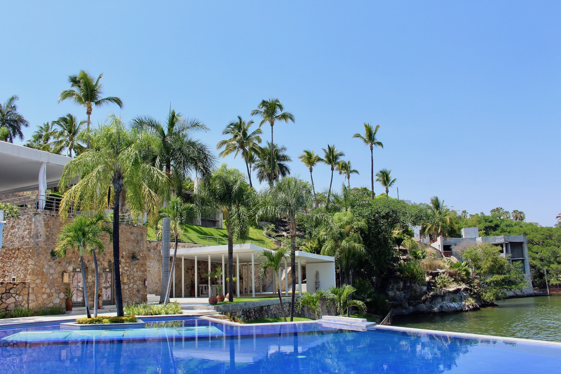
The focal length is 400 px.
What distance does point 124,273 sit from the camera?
751 inches

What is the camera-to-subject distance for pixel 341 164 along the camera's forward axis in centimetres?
5591

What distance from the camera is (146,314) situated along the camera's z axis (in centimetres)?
1540

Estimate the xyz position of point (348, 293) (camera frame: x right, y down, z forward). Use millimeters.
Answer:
(3526, 5524, 20750)

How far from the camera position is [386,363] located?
8445mm

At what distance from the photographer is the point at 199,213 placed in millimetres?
20719

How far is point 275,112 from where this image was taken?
140 feet

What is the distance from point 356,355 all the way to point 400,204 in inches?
1029

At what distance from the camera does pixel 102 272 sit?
18609mm

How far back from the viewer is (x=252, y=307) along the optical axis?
771 inches

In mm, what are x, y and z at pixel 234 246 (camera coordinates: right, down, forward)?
(-2419, 3144, 21125)

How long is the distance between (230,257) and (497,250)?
31.9 meters

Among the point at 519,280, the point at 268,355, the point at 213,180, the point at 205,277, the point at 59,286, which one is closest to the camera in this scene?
the point at 268,355

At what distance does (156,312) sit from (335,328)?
7.12 m

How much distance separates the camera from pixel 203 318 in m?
15.0

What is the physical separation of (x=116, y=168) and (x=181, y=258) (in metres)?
12.0

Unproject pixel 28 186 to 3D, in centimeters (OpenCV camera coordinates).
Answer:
(-1637, -4, 2589)

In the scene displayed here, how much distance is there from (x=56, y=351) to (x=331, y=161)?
1739 inches

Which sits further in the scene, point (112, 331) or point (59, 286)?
point (59, 286)

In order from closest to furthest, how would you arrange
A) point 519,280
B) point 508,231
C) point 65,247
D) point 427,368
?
point 427,368 → point 65,247 → point 519,280 → point 508,231

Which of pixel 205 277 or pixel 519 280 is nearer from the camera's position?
pixel 205 277

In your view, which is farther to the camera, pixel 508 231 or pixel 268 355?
pixel 508 231

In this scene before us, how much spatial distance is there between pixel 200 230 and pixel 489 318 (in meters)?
24.5
